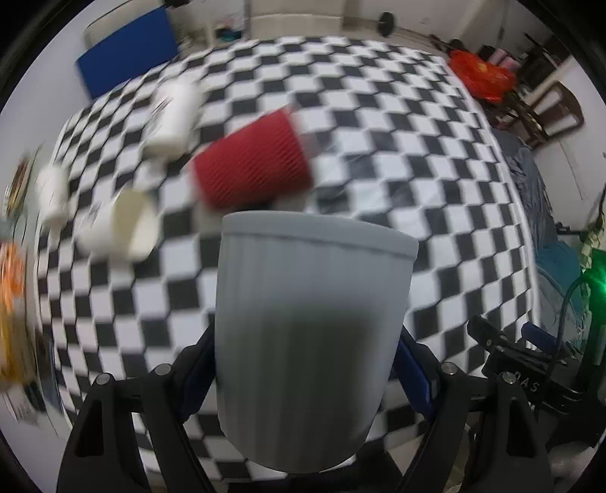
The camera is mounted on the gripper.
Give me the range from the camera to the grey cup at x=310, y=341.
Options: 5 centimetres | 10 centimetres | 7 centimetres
7 centimetres
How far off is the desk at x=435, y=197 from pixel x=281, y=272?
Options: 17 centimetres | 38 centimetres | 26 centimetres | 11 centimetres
26 centimetres
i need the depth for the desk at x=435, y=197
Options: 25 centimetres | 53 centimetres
25 centimetres
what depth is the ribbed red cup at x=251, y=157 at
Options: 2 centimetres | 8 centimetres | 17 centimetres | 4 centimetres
17 centimetres
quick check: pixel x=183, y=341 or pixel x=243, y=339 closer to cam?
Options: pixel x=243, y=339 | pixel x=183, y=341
pixel x=243, y=339
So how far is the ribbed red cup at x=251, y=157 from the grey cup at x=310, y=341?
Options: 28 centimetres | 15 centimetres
15 centimetres
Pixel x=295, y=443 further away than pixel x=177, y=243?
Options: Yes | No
No
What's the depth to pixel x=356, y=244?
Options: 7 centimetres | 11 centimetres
7 centimetres
